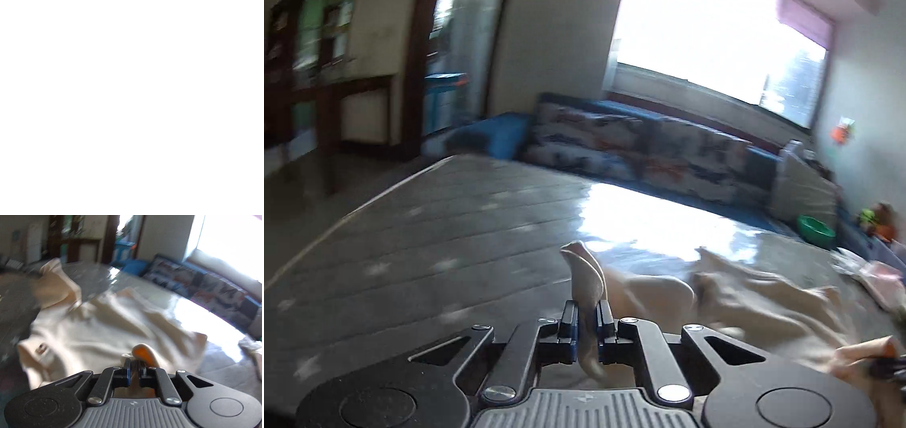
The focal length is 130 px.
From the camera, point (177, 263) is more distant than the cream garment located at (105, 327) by 1.34 meters.
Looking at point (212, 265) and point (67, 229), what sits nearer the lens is point (212, 265).
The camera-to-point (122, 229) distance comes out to 3.16 meters.
